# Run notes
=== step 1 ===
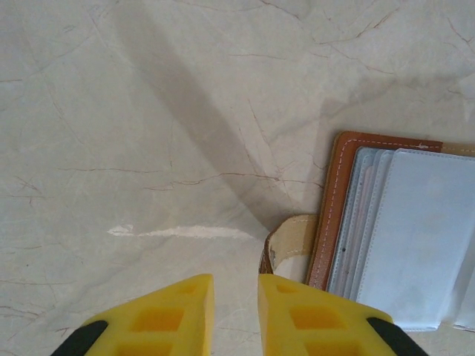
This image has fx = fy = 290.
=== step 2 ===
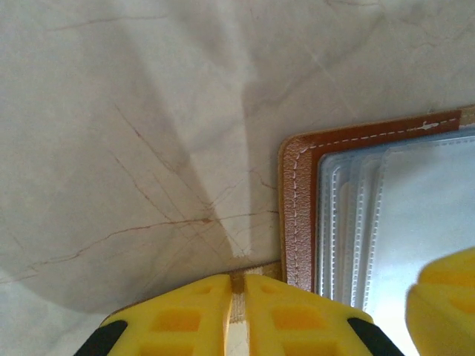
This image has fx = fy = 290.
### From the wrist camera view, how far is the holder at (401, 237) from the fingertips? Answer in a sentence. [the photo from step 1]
It's 3.7 inches.

